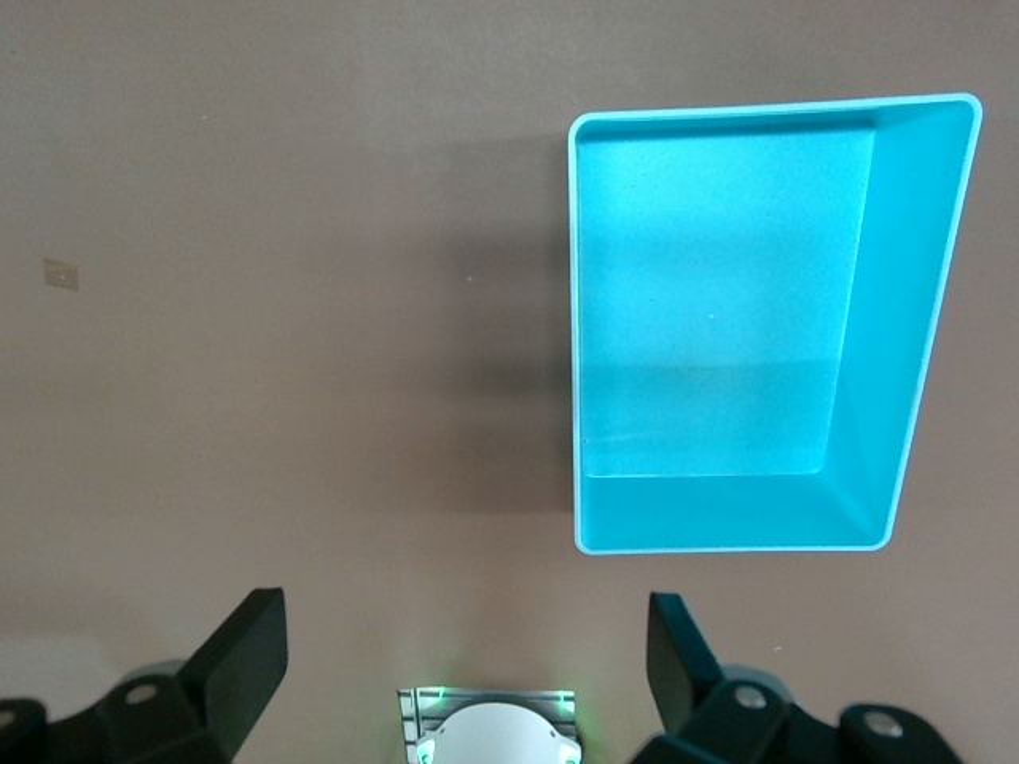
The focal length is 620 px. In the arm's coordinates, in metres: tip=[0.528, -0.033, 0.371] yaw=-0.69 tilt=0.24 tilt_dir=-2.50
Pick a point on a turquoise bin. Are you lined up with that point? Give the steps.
Turquoise bin: at (761, 247)
Spot straight below the gripper: (520, 301)
Offset right in the picture ≈ 0.192 m
Offset up in the picture ≈ 0.044 m
Picture right, in the arm's axes = (cos(yaw), sin(yaw)) = (cos(-0.69), sin(-0.69)) = (0.771, -0.637)
Picture up, in the arm's axes = (-sin(yaw), cos(yaw)) = (0.637, 0.771)
Move = offset right × picture right + offset up × picture up = 0.192 × (0.771, -0.637) + 0.044 × (0.637, 0.771) = (0.176, -0.088) m
Goal = tip + move = (0.528, -0.033) + (0.176, -0.088) = (0.704, -0.121) m
Length of the move = √(0.176² + (-0.088)²) = 0.197 m
Lined up (within 0.02 m)? 0.197 ≥ 0.02, so no
